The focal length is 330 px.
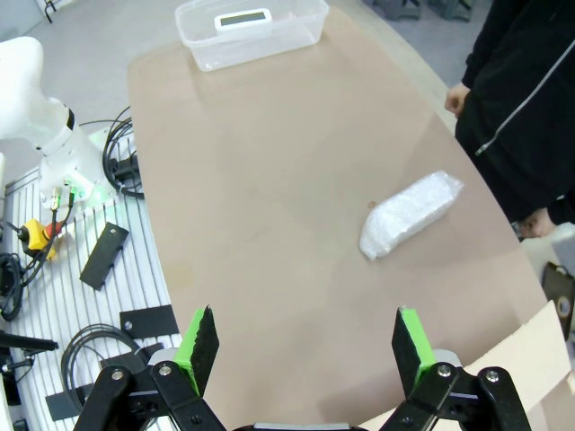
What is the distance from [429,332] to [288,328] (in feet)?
0.706

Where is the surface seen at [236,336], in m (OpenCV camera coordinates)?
(-0.074, 0.164, 0.451)

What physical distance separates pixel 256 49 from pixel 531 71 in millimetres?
565

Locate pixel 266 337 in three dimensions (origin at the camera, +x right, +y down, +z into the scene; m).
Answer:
(-0.030, 0.164, 0.450)

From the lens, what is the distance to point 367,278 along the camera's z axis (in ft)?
1.578

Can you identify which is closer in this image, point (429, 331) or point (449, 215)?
point (429, 331)

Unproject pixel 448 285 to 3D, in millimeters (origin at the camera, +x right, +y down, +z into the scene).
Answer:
(257, 100, 472)

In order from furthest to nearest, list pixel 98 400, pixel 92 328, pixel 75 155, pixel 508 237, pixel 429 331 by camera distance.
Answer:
pixel 75 155 → pixel 92 328 → pixel 508 237 → pixel 429 331 → pixel 98 400

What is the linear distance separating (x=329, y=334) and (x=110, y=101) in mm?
2100

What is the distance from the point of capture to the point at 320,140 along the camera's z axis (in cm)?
58.0

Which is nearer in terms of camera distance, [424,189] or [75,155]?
[424,189]

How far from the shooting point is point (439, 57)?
6.404 feet

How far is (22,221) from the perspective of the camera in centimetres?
67.8

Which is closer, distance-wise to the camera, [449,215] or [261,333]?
[261,333]

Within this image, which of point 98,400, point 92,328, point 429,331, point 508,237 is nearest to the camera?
point 98,400

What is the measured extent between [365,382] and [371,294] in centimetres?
13.2

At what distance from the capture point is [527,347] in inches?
12.44

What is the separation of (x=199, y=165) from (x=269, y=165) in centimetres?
12.5

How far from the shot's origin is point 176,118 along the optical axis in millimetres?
612

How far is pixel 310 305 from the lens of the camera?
18.40 inches

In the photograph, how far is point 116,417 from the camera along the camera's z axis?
3.17 inches

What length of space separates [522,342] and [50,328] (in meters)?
0.888

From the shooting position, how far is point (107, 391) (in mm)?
85
